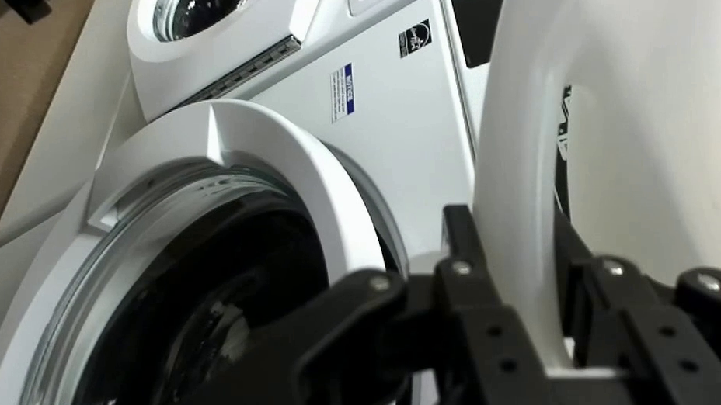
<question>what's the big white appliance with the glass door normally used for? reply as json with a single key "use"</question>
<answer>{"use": "doing laundry"}</answer>
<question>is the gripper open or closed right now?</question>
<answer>mostly closed, around something white</answer>
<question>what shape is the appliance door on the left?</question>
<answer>round</answer>
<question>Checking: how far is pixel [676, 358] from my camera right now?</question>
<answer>Close to 0.088 meters.</answer>
